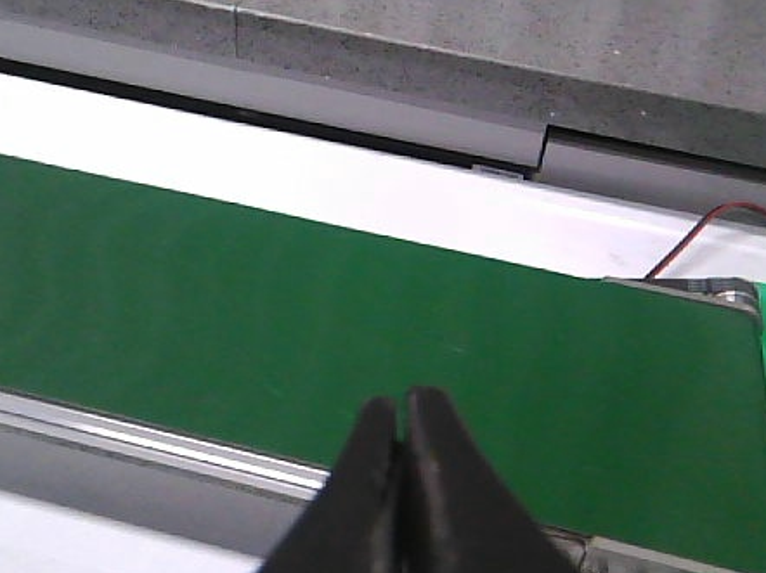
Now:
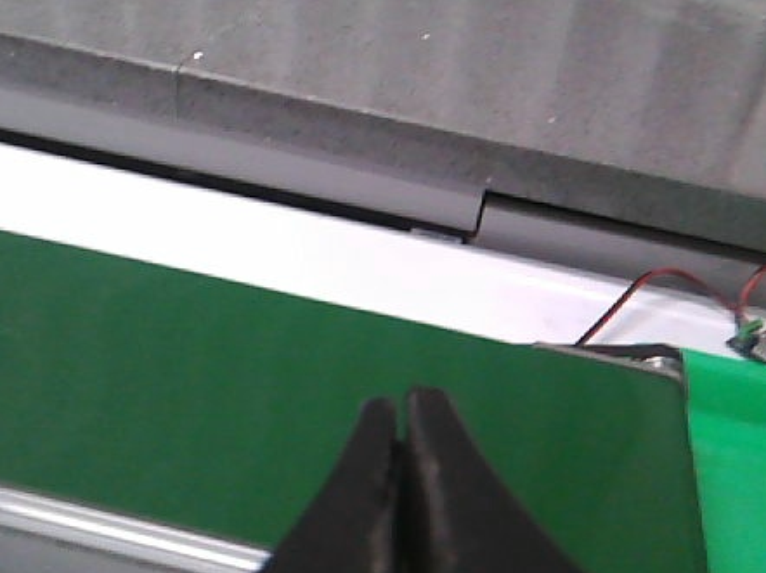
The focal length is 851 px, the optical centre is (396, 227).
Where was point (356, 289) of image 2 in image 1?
[417, 227]
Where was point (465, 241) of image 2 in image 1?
[527, 177]
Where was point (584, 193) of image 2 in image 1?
[652, 125]
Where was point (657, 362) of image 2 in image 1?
[731, 296]
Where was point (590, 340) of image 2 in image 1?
[659, 274]
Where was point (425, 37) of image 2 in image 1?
out of view
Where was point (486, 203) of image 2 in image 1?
[549, 138]
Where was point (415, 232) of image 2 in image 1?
[476, 169]
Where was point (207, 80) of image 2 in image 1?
[264, 19]
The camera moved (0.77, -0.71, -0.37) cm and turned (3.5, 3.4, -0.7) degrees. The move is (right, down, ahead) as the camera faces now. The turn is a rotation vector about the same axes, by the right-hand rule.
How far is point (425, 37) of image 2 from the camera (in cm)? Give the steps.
In image 1: out of view, so can't triangulate
Estimated depth ≈ 72.1 cm
